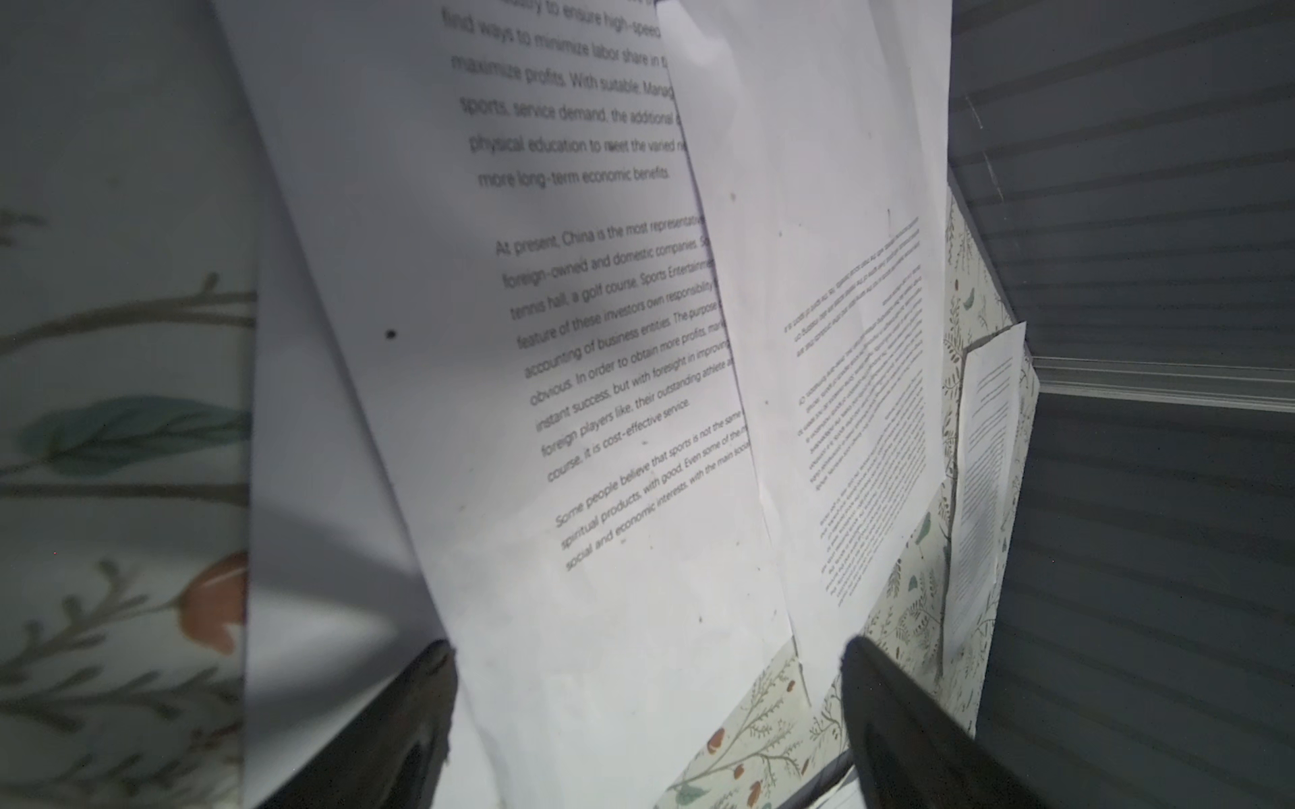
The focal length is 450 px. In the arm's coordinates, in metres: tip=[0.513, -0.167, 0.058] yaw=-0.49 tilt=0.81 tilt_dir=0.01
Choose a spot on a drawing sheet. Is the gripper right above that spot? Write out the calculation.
Drawing sheet: pixel (469, 133)
Where the gripper would land: (549, 596)
Error right in the picture ≈ -0.019 m
Error up in the picture ≈ 0.103 m
Picture right, in the arm's axes = (cos(yaw), sin(yaw)) = (cos(-0.49), sin(-0.49)) = (0.882, -0.471)
Picture up, in the arm's axes = (-sin(yaw), cos(yaw)) = (0.471, 0.882)
Move = error right × picture right + error up × picture up = -0.019 × (0.882, -0.471) + 0.103 × (0.471, 0.882) = (0.032, 0.100) m
New position = tip + move = (0.513, -0.167) + (0.032, 0.100) = (0.545, -0.067) m
Length of the move = √(0.032² + 0.100²) = 0.105 m
Lined up (within 0.02 m)? 0.105 ≥ 0.02, so no
